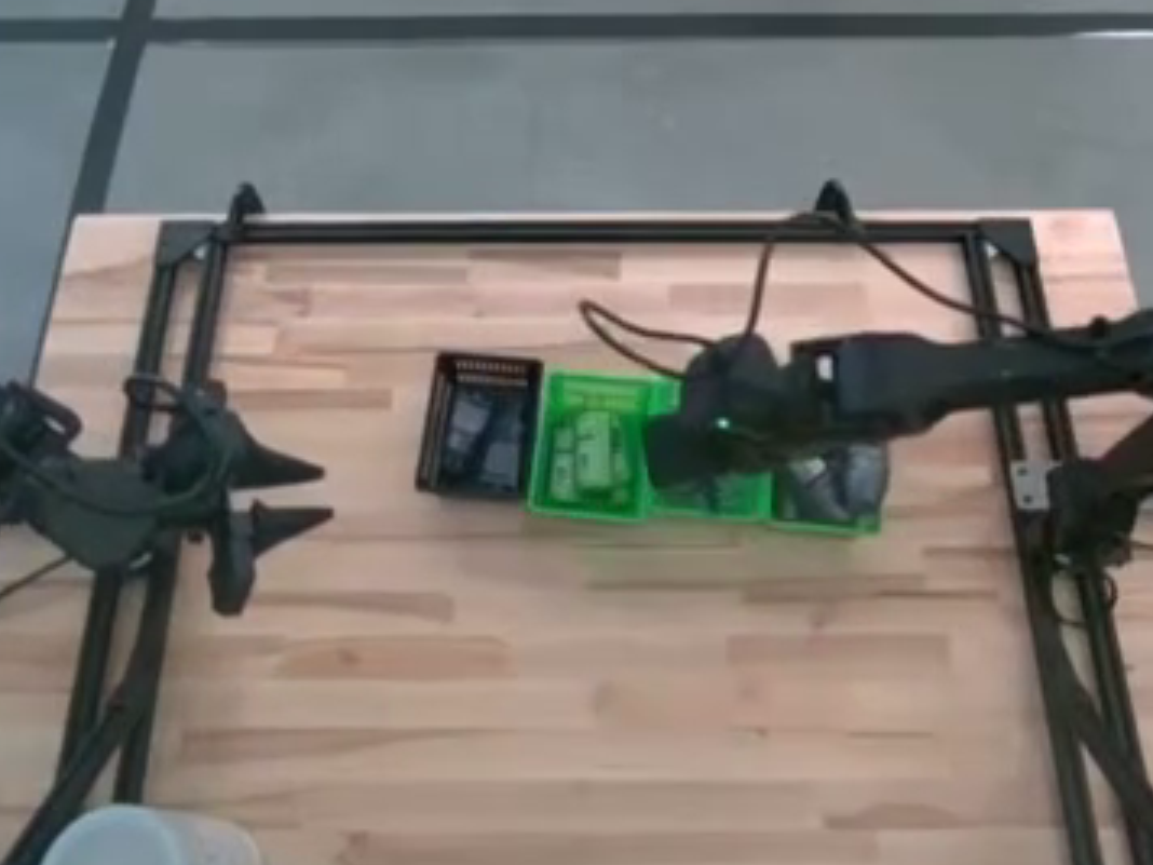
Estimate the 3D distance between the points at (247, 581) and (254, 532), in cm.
4.5
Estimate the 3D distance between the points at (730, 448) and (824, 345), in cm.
14.2
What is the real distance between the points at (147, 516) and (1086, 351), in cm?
65.0
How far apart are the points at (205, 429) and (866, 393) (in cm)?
45.8
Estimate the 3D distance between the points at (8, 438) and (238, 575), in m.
0.174
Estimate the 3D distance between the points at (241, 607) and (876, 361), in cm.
48.2
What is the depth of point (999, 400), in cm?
71.2
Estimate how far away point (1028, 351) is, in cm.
69.4
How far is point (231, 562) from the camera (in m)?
0.709
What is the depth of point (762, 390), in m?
0.752
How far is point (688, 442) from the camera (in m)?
0.857
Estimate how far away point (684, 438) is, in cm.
85.6
